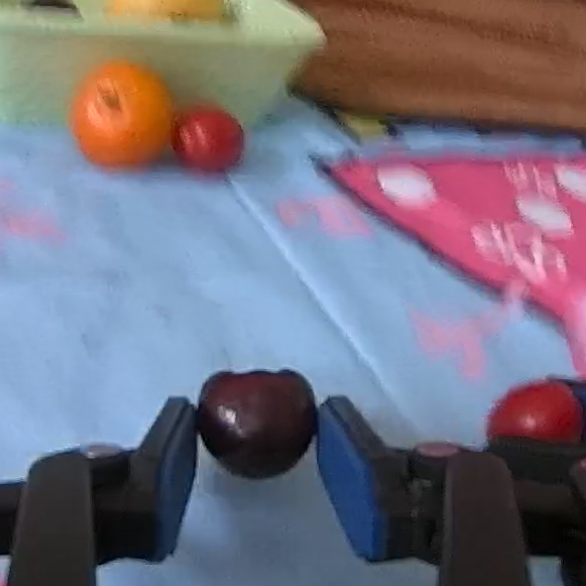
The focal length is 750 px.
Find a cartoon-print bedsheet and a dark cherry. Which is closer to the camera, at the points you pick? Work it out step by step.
Cartoon-print bedsheet: pixel (99, 285), depth ~ 22.6 cm
Dark cherry: pixel (255, 422), depth ~ 14.5 cm
Compare the depths: 14.5 < 22.6
Answer: dark cherry
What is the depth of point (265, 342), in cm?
22.1
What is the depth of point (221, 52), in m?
0.30
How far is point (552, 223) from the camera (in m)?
0.34
